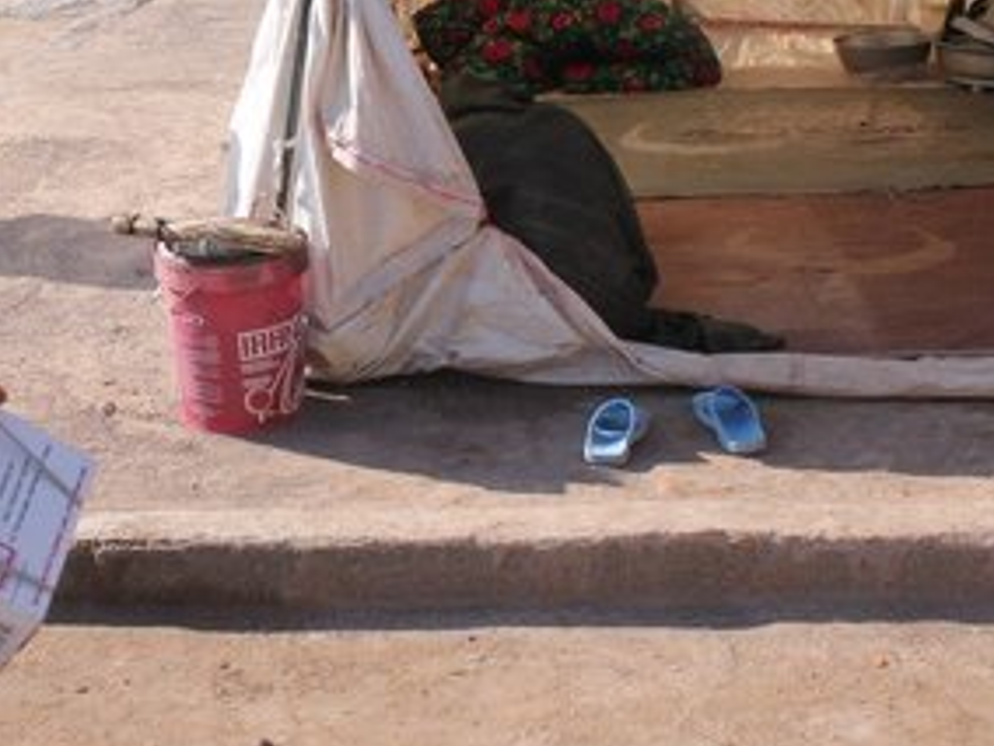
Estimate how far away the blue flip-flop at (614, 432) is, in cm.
490.6
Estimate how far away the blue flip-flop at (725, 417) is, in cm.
494.5
